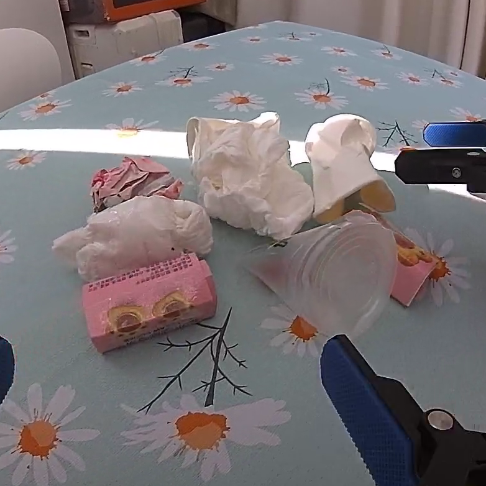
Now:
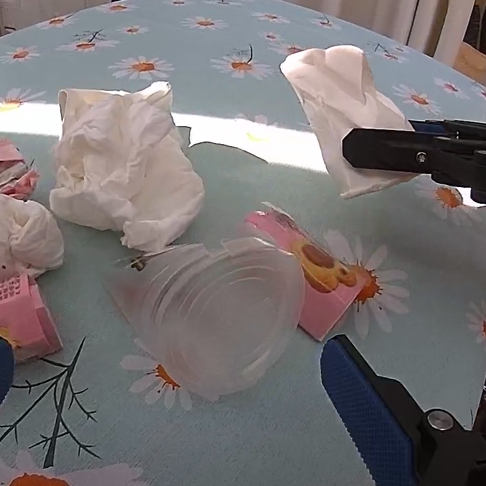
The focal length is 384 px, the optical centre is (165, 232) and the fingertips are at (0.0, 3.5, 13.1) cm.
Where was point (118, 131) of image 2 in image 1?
[247, 150]
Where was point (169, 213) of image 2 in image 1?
[289, 213]
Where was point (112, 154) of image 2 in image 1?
[246, 167]
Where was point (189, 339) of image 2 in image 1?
[321, 298]
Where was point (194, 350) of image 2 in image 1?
[323, 307]
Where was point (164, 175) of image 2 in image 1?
[282, 185]
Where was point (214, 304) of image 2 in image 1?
[336, 269]
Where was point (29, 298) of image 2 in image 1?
[200, 269]
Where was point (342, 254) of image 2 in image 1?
[419, 243]
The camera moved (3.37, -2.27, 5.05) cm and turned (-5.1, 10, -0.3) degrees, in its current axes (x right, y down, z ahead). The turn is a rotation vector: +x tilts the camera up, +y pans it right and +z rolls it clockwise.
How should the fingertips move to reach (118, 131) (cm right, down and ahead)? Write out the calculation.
Match in image 1: (247, 150)
Lens distortion: too large to triangulate
Estimated depth ≈ 17.6 cm
Right of the camera ≈ -2.2 cm
Down from the camera ≈ -4.8 cm
From the fingertips = (right, down, depth) - fingertips = (-2.2, -4.8, 17.6) - (0.0, 3.5, 13.1) = (-2.2, -8.3, 4.5) cm
Would the fingertips close on that exact spot? no
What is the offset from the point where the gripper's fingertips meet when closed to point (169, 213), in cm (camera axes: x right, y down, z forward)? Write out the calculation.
Match in image 1: (289, 213)
Lens distortion: too large to triangulate
Estimated depth ≈ 17.8 cm
Right of the camera = (x - centre x) × depth / focal length = (169 - 165) × 17.8 / 384 = 0.2 cm
Down from the camera = (y - centre y) × depth / focal length = (213 - 232) × 17.8 / 384 = -0.9 cm
From the fingertips = (right, down, depth) - fingertips = (0.2, -0.9, 17.8) - (0.0, 3.5, 13.1) = (0.2, -4.4, 4.7) cm
Would the fingertips close on that exact spot? no
